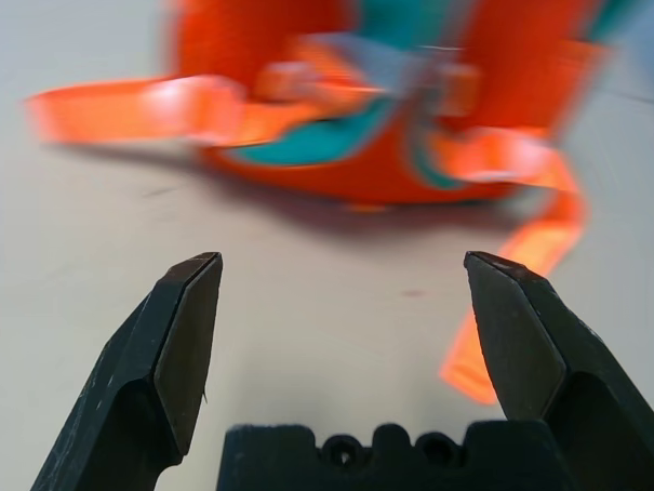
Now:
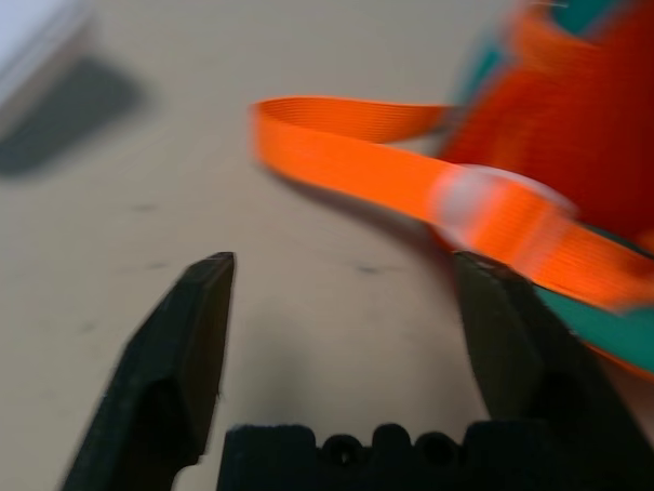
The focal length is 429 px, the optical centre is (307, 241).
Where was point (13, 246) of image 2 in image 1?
out of view
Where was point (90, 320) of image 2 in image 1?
out of view
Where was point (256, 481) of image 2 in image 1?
on the gripper
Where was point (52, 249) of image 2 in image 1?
out of view
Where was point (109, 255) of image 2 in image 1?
out of view
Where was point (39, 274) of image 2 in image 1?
out of view
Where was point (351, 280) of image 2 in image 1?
[137, 203]
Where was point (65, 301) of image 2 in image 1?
out of view
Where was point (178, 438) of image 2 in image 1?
on the gripper
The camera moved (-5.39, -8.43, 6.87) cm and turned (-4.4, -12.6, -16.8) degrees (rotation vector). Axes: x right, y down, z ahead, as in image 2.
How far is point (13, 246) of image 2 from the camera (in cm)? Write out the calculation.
Match in image 1: out of view, so can't triangulate
Depth ≈ 18.9 cm
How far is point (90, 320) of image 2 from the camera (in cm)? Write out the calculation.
Match in image 1: out of view, so can't triangulate
Depth ≈ 17.9 cm
